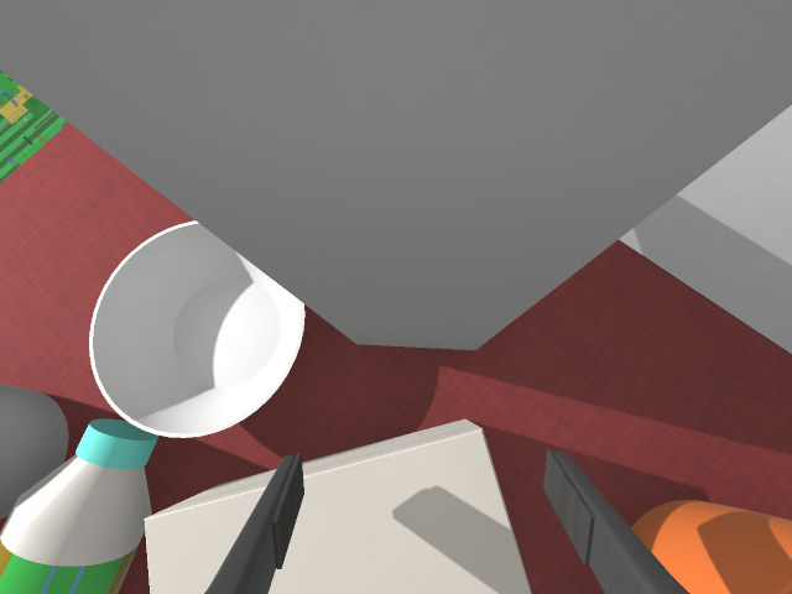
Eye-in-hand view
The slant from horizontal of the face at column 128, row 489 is 77 deg.
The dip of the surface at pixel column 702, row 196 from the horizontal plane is 90 deg.
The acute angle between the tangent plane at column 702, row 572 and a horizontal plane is 87 deg.
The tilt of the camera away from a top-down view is 15 deg.
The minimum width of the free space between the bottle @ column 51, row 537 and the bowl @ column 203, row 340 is 0.007 metres.
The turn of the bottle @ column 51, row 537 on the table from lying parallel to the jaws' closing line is 71 deg.
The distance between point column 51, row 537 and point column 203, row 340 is 0.099 metres.
